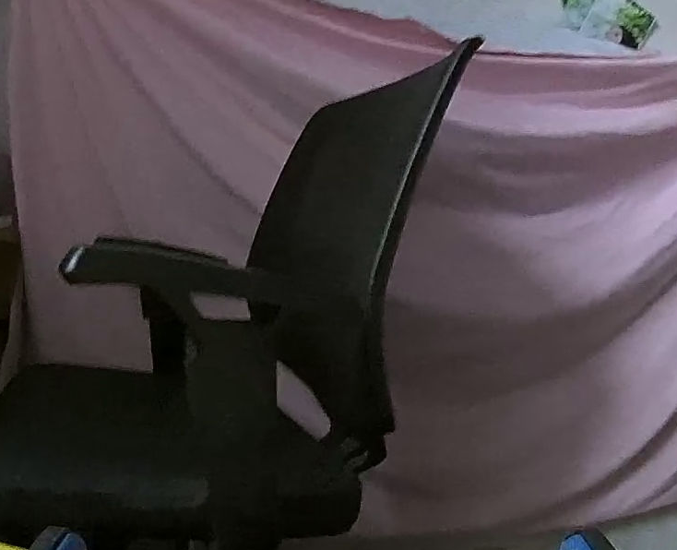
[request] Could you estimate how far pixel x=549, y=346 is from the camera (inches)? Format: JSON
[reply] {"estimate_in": 39.7}
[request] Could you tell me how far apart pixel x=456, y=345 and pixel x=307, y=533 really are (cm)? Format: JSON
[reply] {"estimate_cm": 55.0}
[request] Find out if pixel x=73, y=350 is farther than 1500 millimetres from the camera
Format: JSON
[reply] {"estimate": false}
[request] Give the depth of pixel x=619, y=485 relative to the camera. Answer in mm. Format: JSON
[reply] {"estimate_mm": 1033}
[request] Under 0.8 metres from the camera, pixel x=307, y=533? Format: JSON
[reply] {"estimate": true}
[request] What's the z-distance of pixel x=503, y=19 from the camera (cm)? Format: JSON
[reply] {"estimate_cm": 106.1}
